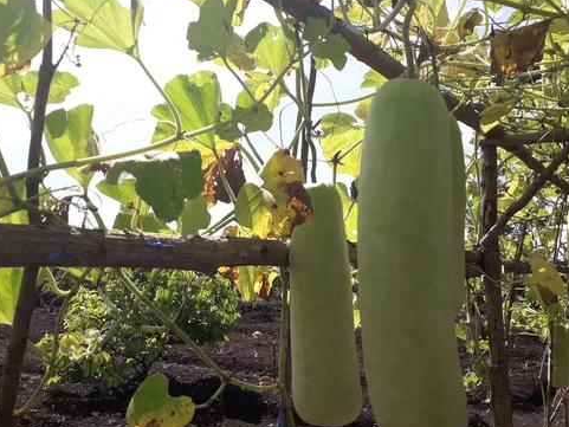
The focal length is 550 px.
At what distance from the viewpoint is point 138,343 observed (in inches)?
193

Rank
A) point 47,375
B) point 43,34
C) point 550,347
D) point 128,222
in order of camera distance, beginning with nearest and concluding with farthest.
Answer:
1. point 43,34
2. point 47,375
3. point 128,222
4. point 550,347

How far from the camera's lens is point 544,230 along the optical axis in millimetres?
3390

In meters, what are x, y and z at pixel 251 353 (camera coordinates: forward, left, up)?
(6.12, 0.36, -1.54)

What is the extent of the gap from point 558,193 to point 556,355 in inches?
33.1

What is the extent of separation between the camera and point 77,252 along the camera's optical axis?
55 cm

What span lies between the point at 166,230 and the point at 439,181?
0.57 meters

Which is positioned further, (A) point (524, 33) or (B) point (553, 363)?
(B) point (553, 363)

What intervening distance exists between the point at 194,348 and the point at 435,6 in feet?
3.13

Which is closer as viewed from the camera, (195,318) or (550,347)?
(550,347)

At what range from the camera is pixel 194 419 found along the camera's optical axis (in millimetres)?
4101

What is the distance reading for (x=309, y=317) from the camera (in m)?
0.81

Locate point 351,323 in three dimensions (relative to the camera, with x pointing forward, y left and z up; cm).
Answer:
(83, -10, -17)

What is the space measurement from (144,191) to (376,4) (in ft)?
1.43

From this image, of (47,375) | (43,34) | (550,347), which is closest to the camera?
(43,34)

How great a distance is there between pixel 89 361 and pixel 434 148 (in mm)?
4366

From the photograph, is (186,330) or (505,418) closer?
(505,418)

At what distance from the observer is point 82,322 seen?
15.5 ft

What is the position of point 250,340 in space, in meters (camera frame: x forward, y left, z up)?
(7.06, 0.44, -1.62)

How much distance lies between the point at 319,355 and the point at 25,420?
399 centimetres

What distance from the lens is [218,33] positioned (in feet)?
2.71

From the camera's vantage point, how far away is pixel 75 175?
787 millimetres

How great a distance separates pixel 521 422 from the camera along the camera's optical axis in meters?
4.51
